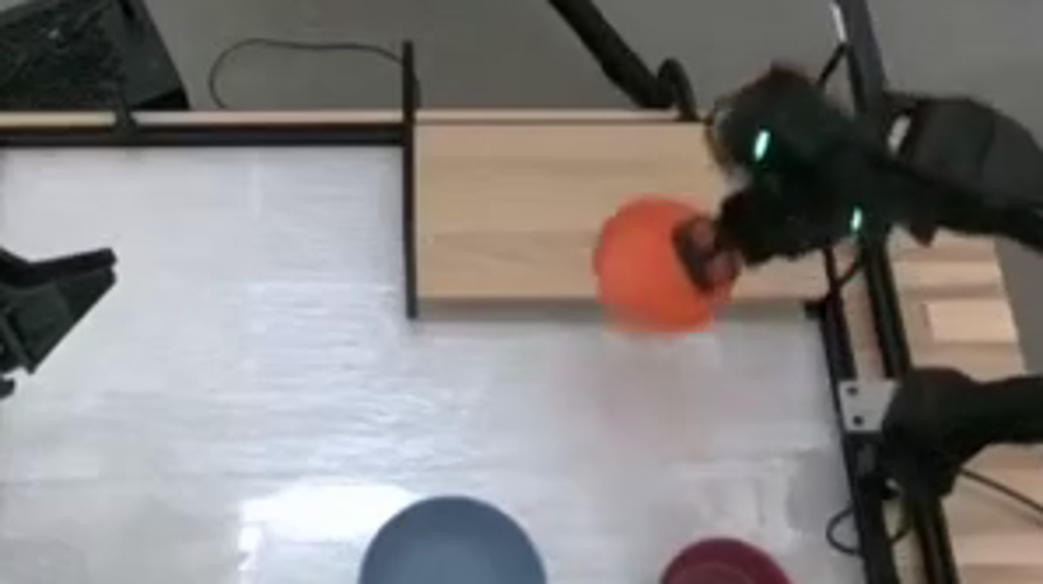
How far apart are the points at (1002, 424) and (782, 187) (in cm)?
26.4
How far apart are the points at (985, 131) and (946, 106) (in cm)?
2.7
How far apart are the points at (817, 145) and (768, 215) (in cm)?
10.3
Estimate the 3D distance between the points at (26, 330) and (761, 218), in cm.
52.3
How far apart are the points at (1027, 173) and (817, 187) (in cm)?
13.0
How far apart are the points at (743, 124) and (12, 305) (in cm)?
47.6
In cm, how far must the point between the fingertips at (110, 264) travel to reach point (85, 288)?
3.7
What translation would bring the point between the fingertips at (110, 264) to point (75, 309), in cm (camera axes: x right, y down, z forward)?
-1.4, 2.9, -3.4
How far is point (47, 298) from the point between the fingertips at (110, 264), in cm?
5.5
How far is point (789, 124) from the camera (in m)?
0.72
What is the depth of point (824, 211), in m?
0.76
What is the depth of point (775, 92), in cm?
72.0
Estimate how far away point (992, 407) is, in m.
0.86
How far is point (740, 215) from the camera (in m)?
0.84
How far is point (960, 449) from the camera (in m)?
0.89
